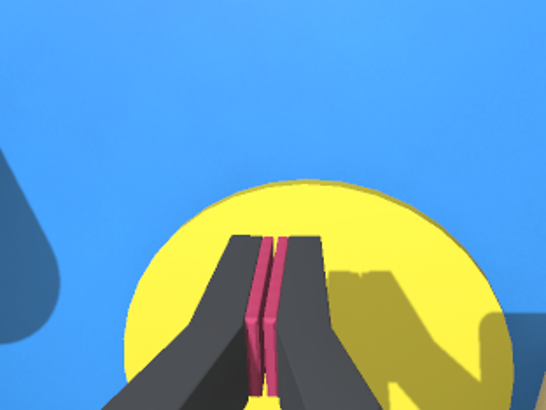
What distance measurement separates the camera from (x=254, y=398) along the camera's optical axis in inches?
6.31

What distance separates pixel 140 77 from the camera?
0.469ft

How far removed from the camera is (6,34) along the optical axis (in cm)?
14.5

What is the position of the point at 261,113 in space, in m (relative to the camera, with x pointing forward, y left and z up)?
(0.141, 0.002, 0.021)

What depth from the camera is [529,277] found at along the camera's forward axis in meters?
0.14

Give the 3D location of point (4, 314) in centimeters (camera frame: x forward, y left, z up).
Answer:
(17.0, 6.8, -2.7)

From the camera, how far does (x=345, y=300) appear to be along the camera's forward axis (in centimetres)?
14.7

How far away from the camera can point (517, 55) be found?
0.13 m

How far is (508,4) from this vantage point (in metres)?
0.12

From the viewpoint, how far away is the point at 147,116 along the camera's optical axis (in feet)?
0.48
